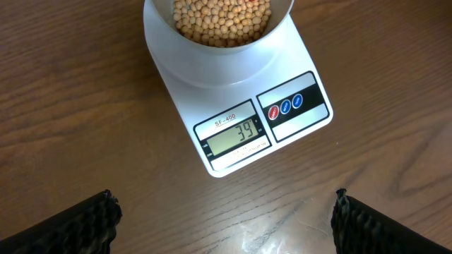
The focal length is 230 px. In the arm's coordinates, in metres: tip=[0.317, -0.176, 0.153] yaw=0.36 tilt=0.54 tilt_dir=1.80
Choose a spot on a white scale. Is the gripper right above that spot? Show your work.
White scale: pixel (248, 94)
Going straight down, the gripper lands at: (216, 170)
Gap right in the picture ≈ 0.033 m
Gap up in the picture ≈ 0.079 m
Picture right, in the arm's axes = (cos(yaw), sin(yaw)) = (cos(0.36), sin(0.36)) = (0.936, 0.352)
Picture up, in the arm's axes = (-sin(yaw), cos(yaw)) = (-0.352, 0.936)
Move = gap right × picture right + gap up × picture up = 0.033 × (0.936, 0.352) + 0.079 × (-0.352, 0.936) = (0.003, 0.086) m
Target = tip + move = (0.317, -0.176) + (0.003, 0.086) = (0.320, -0.090) m
Length of the move = √(0.003² + 0.086²) = 0.086 m
Lined up (within 0.02 m)? 0.086 ≥ 0.02, so no
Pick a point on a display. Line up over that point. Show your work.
Display: pixel (241, 132)
Going straight down, the gripper lands at: (216, 170)
Gap right in the picture ≈ 0.026 m
Gap up in the picture ≈ 0.040 m
Picture right, in the arm's axes = (cos(yaw), sin(yaw)) = (cos(0.36), sin(0.36)) = (0.936, 0.352)
Picture up, in the arm's axes = (-sin(yaw), cos(yaw)) = (-0.352, 0.936)
Move = gap right × picture right + gap up × picture up = 0.026 × (0.936, 0.352) + 0.040 × (-0.352, 0.936) = (0.010, 0.047) m
Target = tip + move = (0.317, -0.176) + (0.010, 0.047) = (0.327, -0.129) m
Length of the move = √(0.010² + 0.047²) = 0.048 m
Lined up before the move (within 0.02 m)? 0.048 ≥ 0.02, so no
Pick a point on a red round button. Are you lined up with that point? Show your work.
Red round button: pixel (273, 111)
Going straight down, the gripper lands at: (216, 170)
Gap right in the picture ≈ 0.060 m
Gap up in the picture ≈ 0.063 m
Picture right, in the arm's axes = (cos(yaw), sin(yaw)) = (cos(0.36), sin(0.36)) = (0.936, 0.352)
Picture up, in the arm's axes = (-sin(yaw), cos(yaw)) = (-0.352, 0.936)
Move = gap right × picture right + gap up × picture up = 0.060 × (0.936, 0.352) + 0.063 × (-0.352, 0.936) = (0.034, 0.080) m
Target = tip + move = (0.317, -0.176) + (0.034, 0.080) = (0.351, -0.096) m
Length of the move = √(0.034² + 0.080²) = 0.087 m
Lined up (within 0.02 m)? 0.087 ≥ 0.02, so no
